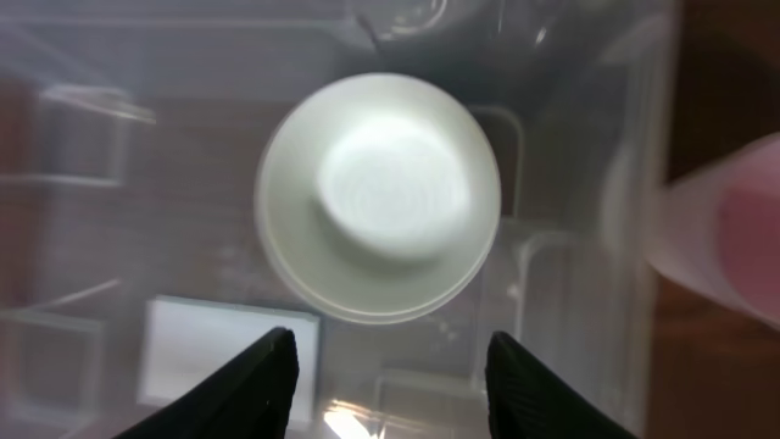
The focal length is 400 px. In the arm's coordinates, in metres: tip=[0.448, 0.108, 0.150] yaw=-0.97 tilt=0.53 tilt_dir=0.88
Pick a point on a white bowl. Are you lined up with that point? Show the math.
White bowl: pixel (378, 232)
Spot straight below the gripper: (418, 306)
Offset right in the image ≈ -0.023 m
Offset up in the image ≈ 0.037 m
Image right, in the arm's axes = (cos(yaw), sin(yaw)) = (cos(-0.97), sin(-0.97)) = (0.565, -0.825)
Image up, in the arm's axes = (-sin(yaw), cos(yaw)) = (0.825, 0.565)
Move = offset right · image right + offset up · image up = -0.023 · (0.565, -0.825) + 0.037 · (0.825, 0.565) = (0.018, 0.040) m
New position = tip + move = (0.448, 0.108) + (0.018, 0.040) = (0.466, 0.148) m
Length of the move = √(0.018² + 0.040²) = 0.044 m
Lined up (within 0.02 m)? 0.044 ≥ 0.02, so no
